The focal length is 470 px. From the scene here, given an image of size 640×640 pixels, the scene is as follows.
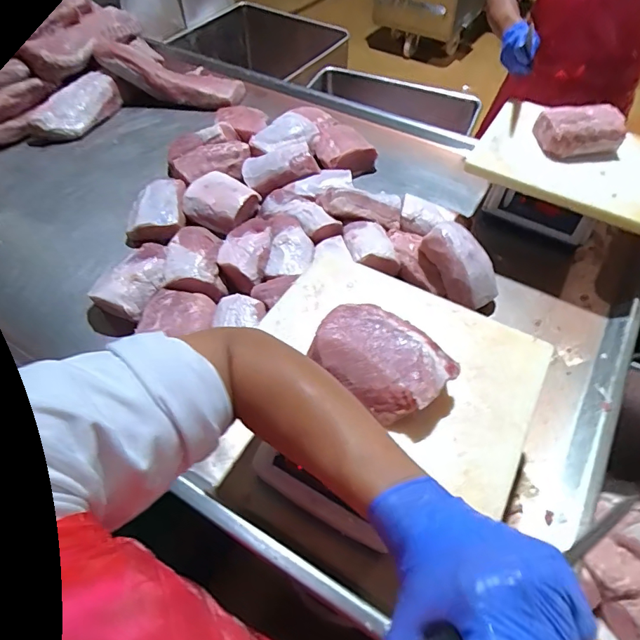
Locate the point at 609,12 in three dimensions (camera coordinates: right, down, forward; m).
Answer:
(0.630, -0.669, 1.015)

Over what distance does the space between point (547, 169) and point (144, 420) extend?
89.3cm

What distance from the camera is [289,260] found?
89.1cm

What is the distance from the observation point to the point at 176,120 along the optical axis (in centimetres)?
131.1

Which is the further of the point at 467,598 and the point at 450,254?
the point at 450,254

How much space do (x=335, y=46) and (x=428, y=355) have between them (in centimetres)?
170.1

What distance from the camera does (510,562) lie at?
231mm

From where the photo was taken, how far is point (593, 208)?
34.09 inches

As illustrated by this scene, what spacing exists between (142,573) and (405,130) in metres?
1.234

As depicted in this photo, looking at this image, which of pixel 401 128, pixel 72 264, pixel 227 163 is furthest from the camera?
pixel 401 128

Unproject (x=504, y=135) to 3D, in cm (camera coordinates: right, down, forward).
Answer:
(37.6, -37.8, 95.3)

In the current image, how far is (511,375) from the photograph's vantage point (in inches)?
24.74

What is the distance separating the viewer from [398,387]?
0.555 meters

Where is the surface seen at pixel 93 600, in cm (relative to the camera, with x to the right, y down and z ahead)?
(-11.1, 13.8, 22.9)

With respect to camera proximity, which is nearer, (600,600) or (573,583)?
(573,583)

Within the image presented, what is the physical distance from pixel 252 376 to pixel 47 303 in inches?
27.09

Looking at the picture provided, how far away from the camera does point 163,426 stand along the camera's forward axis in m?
0.316

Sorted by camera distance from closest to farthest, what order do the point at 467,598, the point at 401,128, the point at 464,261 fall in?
1. the point at 467,598
2. the point at 464,261
3. the point at 401,128

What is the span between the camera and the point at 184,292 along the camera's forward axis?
857 millimetres

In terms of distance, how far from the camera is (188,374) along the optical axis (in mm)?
340

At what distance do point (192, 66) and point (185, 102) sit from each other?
0.699ft

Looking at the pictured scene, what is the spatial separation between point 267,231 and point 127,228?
1.058 ft

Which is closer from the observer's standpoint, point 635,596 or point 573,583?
point 573,583
